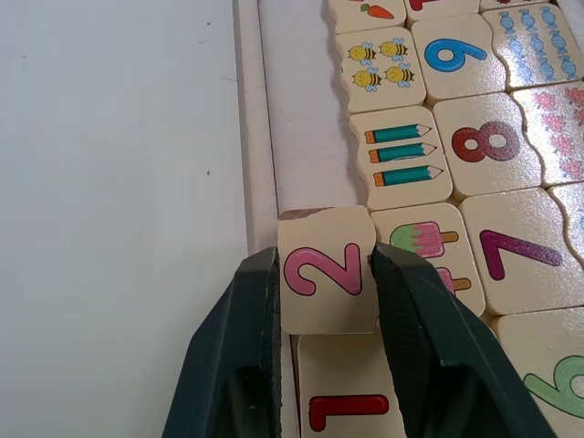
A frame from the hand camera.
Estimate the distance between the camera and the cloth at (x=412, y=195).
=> I'd need a view that shows the cloth, and this one doesn't.
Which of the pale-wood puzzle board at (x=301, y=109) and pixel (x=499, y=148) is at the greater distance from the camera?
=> Probably the pale-wood puzzle board at (x=301, y=109).
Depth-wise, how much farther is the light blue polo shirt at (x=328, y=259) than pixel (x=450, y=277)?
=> There isn't a light blue polo shirt in this view.
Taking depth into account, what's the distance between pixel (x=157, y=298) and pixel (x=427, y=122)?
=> 4.4 in
